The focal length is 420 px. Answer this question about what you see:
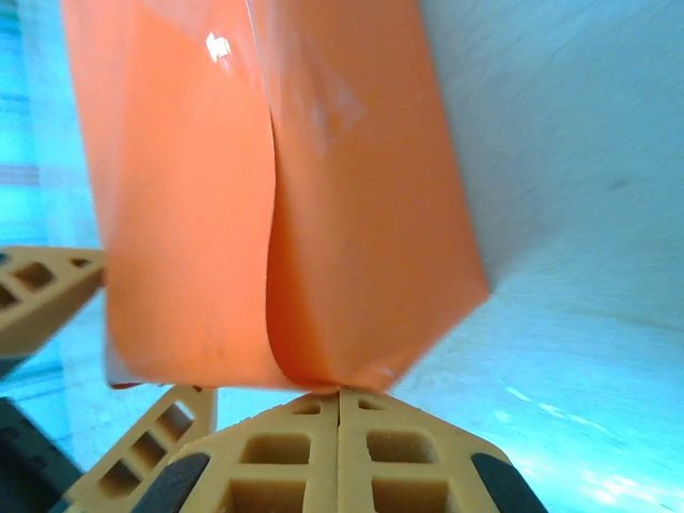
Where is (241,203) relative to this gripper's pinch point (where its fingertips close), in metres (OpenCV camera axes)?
(-0.023, -0.045, 0.001)

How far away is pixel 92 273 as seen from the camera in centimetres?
15.7

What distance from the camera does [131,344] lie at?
0.14 metres

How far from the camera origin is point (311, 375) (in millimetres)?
86

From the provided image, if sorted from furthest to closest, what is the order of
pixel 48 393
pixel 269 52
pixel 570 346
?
pixel 48 393 → pixel 570 346 → pixel 269 52

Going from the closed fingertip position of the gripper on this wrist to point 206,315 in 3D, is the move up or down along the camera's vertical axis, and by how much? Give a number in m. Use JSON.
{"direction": "up", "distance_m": 0.018}

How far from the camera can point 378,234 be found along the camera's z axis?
99 millimetres

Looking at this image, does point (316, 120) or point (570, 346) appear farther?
point (570, 346)

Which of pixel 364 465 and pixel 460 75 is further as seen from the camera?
pixel 460 75

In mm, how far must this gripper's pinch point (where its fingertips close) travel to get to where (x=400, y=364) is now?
16

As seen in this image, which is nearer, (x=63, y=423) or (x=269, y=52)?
(x=269, y=52)

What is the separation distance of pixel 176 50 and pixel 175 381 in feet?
0.30

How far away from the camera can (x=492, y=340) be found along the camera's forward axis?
136 millimetres

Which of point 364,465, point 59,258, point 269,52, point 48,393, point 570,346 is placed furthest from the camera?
point 48,393

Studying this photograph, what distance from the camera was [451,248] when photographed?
0.12 m

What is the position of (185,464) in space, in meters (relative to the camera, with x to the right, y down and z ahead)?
(-0.023, 0.031, 0.061)

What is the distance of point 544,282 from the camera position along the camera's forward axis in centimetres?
12.3

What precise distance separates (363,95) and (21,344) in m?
0.15

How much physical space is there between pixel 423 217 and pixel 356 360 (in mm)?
45

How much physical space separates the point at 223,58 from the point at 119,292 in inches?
3.76

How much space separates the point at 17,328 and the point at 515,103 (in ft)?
0.59

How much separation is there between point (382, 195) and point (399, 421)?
5.2 cm

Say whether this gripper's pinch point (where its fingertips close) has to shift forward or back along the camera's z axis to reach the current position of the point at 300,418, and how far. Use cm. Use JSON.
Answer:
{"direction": "back", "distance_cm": 1.8}

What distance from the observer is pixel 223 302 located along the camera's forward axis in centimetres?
10.1

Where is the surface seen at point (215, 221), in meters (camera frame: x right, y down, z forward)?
(-0.030, -0.008, 0.103)

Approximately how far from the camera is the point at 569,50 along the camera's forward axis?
0.372 ft

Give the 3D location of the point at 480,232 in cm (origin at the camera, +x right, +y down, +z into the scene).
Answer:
(4.6, -0.7, 13.6)
